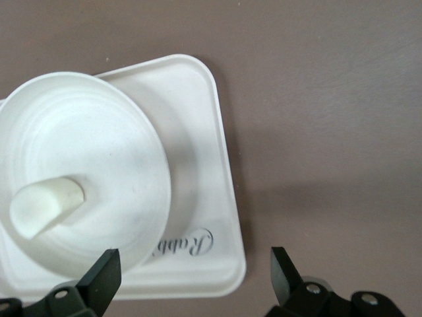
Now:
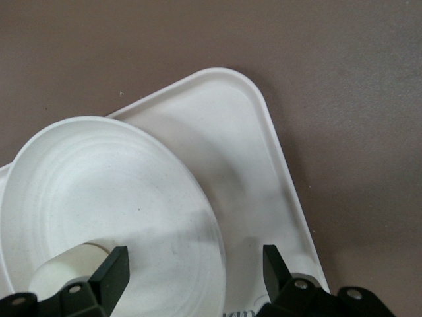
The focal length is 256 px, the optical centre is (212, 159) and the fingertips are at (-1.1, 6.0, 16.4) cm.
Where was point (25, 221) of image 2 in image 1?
[8, 152]
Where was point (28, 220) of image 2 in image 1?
[11, 152]
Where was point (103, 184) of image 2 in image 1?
[82, 131]
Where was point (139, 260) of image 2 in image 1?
[105, 194]
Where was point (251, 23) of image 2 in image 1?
[217, 25]
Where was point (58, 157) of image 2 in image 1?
[45, 102]
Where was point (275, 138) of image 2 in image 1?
[221, 121]
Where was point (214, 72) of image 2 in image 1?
[184, 58]
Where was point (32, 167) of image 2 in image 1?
[22, 107]
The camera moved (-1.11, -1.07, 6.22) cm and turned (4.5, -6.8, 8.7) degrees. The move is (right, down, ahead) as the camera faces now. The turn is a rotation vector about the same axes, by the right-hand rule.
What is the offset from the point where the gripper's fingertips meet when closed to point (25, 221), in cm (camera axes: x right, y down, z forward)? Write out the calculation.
Same point in image 1: (8, 152)
Lens distortion: small
With the camera's turn undone = (8, 152) rotated by (-4.5, 6.8, -8.7) degrees = (55, 198)
Disparity in x = 55 − 25 = 30 px
Pixels from centre = 55 − 212 = -157 px
Depth = (focal length × move right − pixels from centre × move ahead) ÷ disparity = (256 × (-1.11) − (-157) × 6.22) ÷ 30 = (-284.16 − (-976.54)) ÷ 30 = 692.38 ÷ 30 = 23.1 cm
Right of the camera ≈ -17.1 cm
Down from the camera ≈ 5.7 cm
Offset = (right, down, depth) − fingertips = (-17.1, 5.7, 23.1) − (-1.1, 6.0, 16.4) = (-16.0, -0.3, 6.7) cm
If I closed now, would that point be between the fingertips? no
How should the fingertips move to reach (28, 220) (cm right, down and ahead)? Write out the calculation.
Same point in image 1: (11, 152)
Lens distortion: small
With the camera's turn undone = (11, 152) rotated by (-4.5, 6.8, -8.7) degrees = (58, 198)
Disparity in x = 58 − 28 = 30 px
Pixels from centre = 58 − 212 = -154 px
Depth = (focal length × move right − pixels from centre × move ahead) ÷ disparity = (256 × (-1.11) − (-154) × 6.22) ÷ 30 = (-284.16 − (-957.88)) ÷ 30 = 673.72 ÷ 30 = 22.5 cm
Right of the camera ≈ -16.4 cm
Down from the camera ≈ 5.5 cm
Offset = (right, down, depth) − fingertips = (-16.4, 5.5, 22.5) − (-1.1, 6.0, 16.4) = (-15.3, -0.5, 6.1) cm
If I closed now, would that point be between the fingertips? no
